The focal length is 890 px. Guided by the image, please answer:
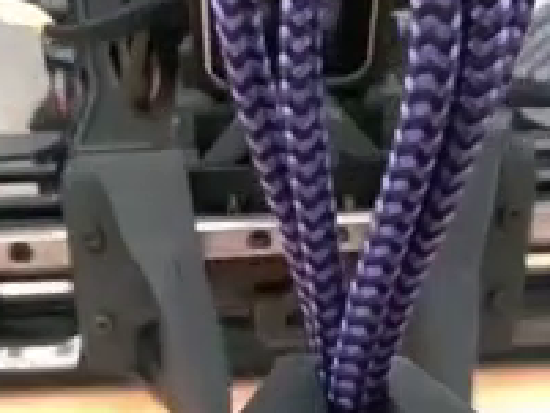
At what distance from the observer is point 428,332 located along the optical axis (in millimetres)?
183

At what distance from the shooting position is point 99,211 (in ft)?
0.668

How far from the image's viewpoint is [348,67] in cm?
22.9

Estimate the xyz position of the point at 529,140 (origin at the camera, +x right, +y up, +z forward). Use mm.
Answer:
(62, 16, 219)

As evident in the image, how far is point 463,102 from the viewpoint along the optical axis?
82 mm

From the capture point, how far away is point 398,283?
9.1 cm

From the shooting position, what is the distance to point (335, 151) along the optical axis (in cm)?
22.9

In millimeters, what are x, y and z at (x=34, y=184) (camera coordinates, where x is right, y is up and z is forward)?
(-61, 5, 225)

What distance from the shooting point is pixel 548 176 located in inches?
9.13

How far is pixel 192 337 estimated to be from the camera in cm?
18.2
